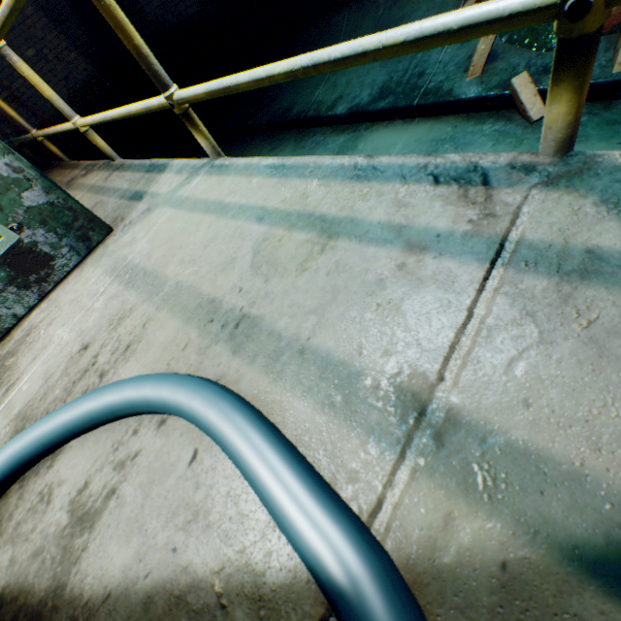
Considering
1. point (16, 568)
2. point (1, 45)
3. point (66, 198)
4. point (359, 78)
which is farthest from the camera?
point (359, 78)

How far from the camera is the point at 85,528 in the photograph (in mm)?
668

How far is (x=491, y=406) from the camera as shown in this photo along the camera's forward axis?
18.3 inches

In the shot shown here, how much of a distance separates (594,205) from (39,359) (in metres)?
1.66

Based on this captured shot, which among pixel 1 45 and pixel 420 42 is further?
pixel 1 45

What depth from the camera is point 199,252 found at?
105 centimetres

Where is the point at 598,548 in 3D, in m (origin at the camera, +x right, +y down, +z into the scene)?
(0.33, 0.27, 0.35)

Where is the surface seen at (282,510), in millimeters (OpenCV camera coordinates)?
(-40, 287, 445)

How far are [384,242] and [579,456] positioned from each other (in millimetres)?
503

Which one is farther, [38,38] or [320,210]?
[38,38]

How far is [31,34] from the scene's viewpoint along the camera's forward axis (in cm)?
567

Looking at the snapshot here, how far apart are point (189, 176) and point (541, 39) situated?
254 cm

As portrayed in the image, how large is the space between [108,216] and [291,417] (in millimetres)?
1609

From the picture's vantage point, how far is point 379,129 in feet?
9.00

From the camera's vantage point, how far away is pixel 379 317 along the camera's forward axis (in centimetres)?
62

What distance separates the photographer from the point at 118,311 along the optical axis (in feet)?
3.53

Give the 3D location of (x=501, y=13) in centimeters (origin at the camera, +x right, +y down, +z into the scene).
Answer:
(31, -49, 51)

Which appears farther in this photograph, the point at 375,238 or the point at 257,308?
the point at 257,308

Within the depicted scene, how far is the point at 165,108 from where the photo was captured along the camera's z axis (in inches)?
49.8

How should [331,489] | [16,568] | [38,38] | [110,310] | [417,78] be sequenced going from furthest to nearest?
1. [38,38]
2. [417,78]
3. [110,310]
4. [16,568]
5. [331,489]

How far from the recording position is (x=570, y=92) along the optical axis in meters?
0.54

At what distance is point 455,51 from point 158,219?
2783mm

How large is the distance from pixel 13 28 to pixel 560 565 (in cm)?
921
